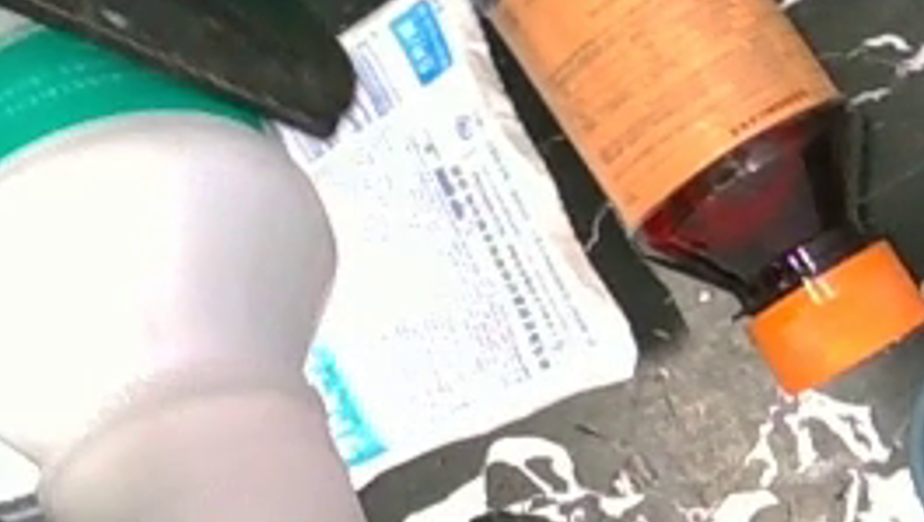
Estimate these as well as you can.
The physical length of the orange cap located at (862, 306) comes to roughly 2.7 centimeters.
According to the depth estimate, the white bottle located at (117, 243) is 12.9 centimeters from the camera.
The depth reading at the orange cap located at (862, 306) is 23.1 centimeters.
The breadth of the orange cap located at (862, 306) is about 1.6 centimeters.
